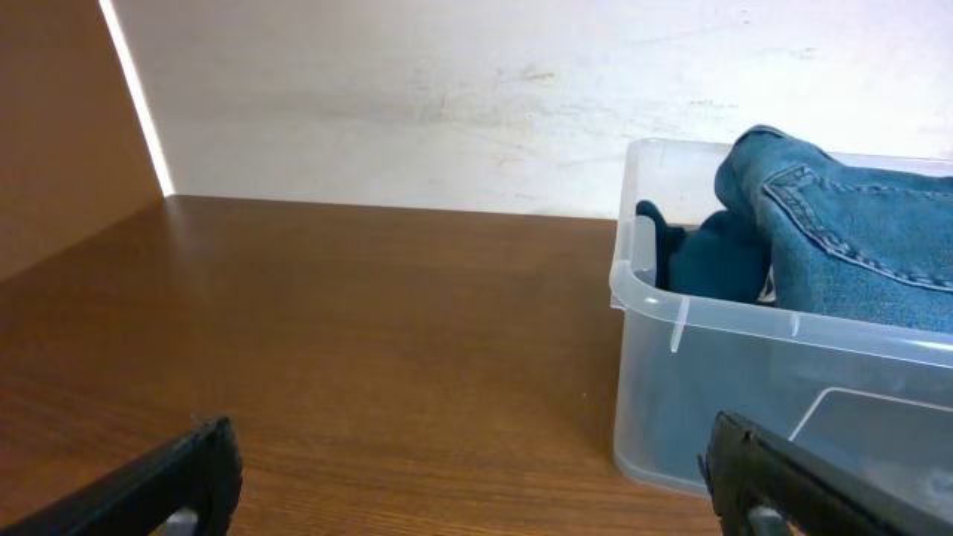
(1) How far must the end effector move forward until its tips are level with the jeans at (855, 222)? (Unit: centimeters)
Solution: 18.6 centimeters
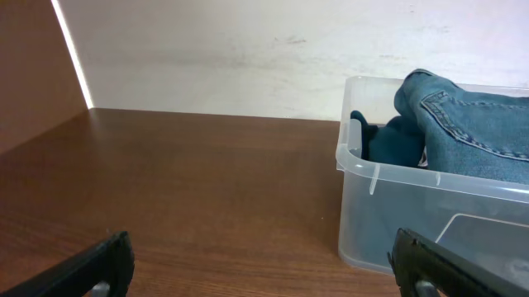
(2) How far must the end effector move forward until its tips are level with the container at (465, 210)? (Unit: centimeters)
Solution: 9.1 centimeters
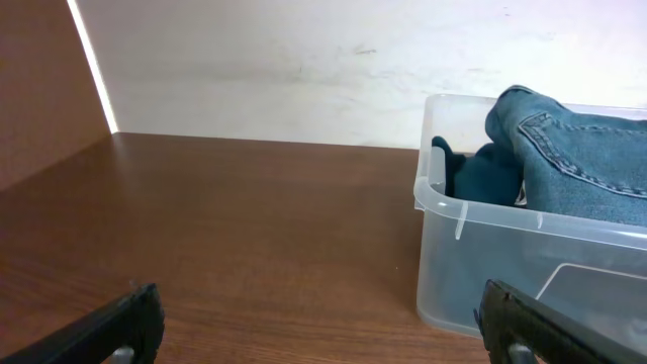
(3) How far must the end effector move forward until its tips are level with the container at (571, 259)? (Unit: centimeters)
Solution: 9.0 centimeters
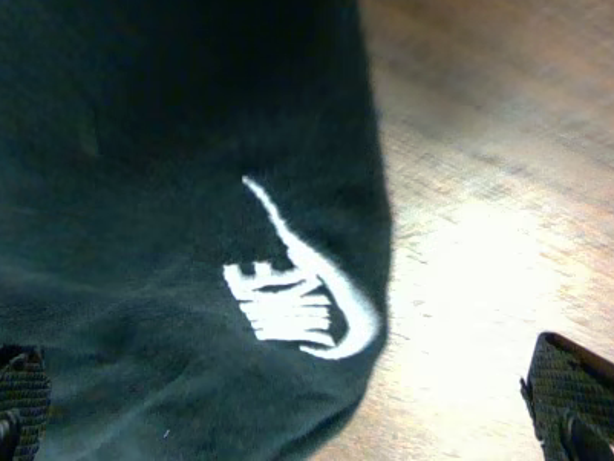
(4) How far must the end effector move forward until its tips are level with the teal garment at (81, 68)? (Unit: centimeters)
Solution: 3.0 centimeters
